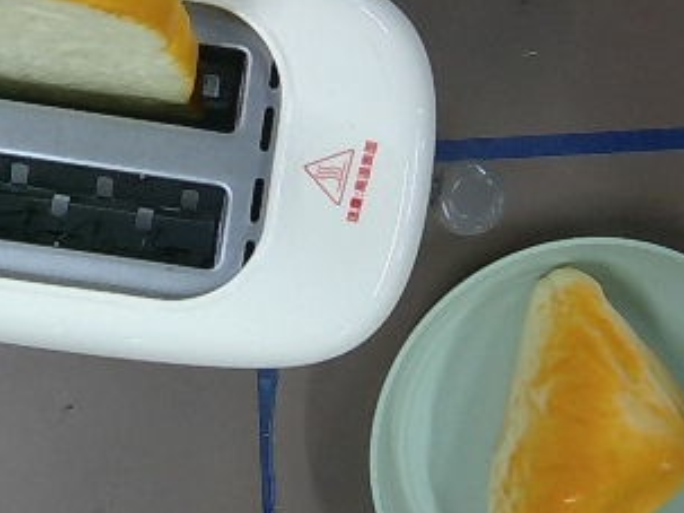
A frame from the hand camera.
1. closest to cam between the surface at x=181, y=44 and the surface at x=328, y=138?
the surface at x=181, y=44
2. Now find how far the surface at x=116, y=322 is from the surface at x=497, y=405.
24.3 centimetres
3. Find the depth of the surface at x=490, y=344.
49.6 centimetres
